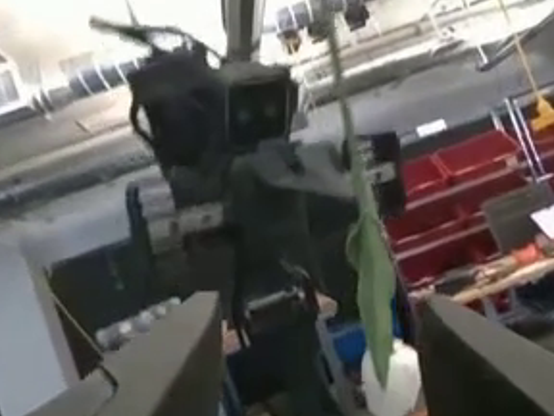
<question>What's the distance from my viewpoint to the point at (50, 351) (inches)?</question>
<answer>roughly 188.4 in</answer>
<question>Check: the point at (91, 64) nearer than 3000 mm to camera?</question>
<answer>no</answer>
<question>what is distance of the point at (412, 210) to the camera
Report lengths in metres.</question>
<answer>roughly 4.521 m</answer>
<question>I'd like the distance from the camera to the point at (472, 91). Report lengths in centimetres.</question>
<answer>roughly 513.8 cm</answer>
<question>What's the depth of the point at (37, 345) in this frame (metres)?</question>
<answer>roughly 4.797 m</answer>
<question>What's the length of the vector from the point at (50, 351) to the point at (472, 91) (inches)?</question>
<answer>roughly 155.7 in</answer>
